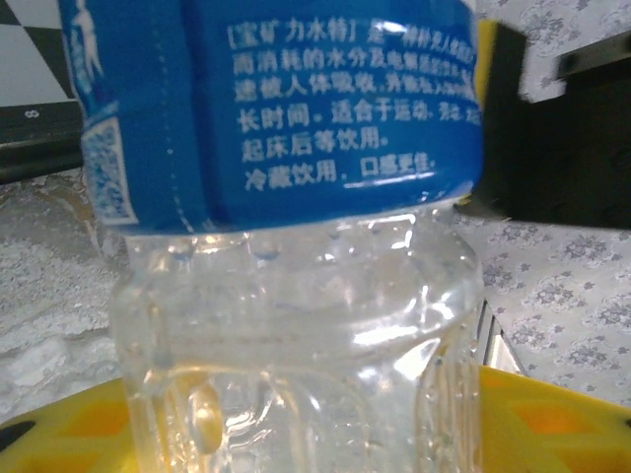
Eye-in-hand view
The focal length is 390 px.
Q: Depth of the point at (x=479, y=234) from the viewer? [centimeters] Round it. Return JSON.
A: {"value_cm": 60}
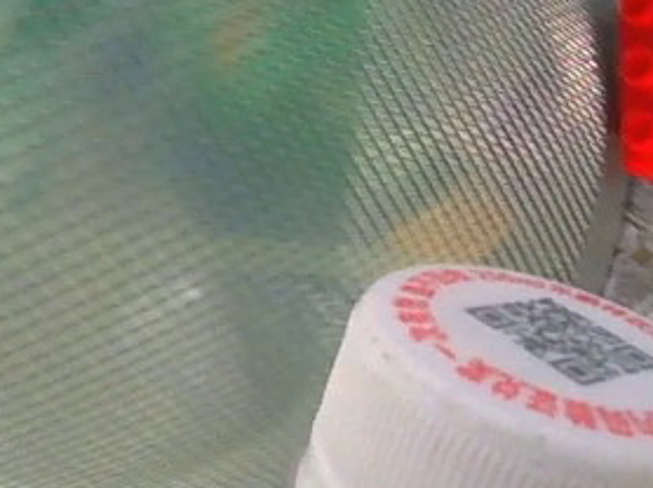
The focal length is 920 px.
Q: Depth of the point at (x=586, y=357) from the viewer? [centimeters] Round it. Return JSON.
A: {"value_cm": 7}
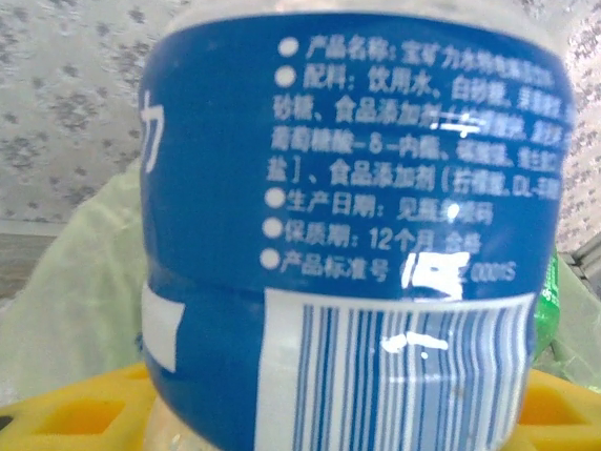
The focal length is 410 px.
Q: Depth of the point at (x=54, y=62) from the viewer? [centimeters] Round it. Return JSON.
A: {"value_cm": 37}
